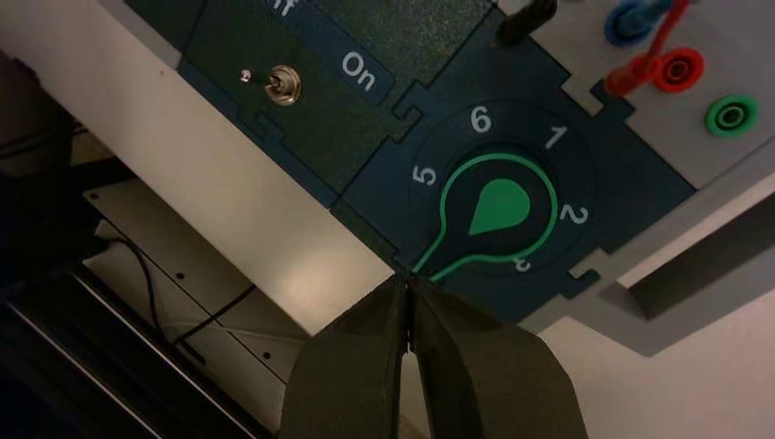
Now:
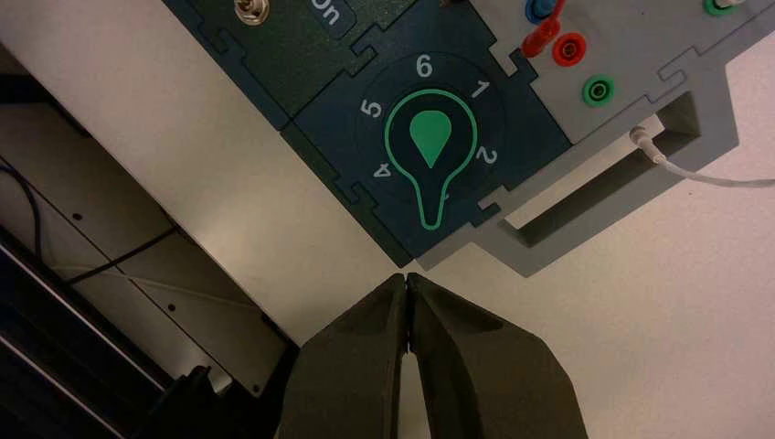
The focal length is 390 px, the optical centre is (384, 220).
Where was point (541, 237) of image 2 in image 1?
[664, 307]
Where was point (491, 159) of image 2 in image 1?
[580, 218]
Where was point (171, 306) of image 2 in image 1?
[266, 354]
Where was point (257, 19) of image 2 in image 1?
[291, 98]
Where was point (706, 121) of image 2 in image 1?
out of view
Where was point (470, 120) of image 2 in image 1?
[545, 184]
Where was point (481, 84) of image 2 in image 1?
[555, 131]
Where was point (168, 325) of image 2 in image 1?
[266, 374]
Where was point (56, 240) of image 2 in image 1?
[165, 298]
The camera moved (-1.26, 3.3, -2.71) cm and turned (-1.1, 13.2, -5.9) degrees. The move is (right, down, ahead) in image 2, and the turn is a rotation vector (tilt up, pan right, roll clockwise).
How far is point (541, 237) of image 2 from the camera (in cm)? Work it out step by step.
Same point in image 1: (664, 307)
Lens distortion: small
With the camera's turn undone = (664, 307) rotated by (1.1, -13.2, 5.9) degrees = (536, 310)
Shift in y = 310 − 237 = 73 px
Pixels from centre = 310 − 220 = 90 px
Depth = (focal length × move down − pixels from centre × move ahead) ÷ shift = (390 × 3.3 − 90 × (-2.71)) ÷ 73 = (1287 − (-243.9)) ÷ 73 = 1530.9 ÷ 73 = 21.0 cm
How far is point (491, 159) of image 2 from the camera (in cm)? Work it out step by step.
Same point in image 1: (580, 218)
Lens distortion: small
With the camera's turn undone = (580, 218) rotated by (1.1, -13.2, 5.9) degrees = (477, 225)
Shift in y = 225 − 159 = 66 px
Pixels from centre = 225 − 220 = 5 px
Depth = (focal length × move down − pixels from centre × move ahead) ÷ shift = (390 × 3.3 − 5 × (-2.71)) ÷ 66 = (1287 − (-13.55)) ÷ 66 = 1300.55 ÷ 66 = 19.7 cm
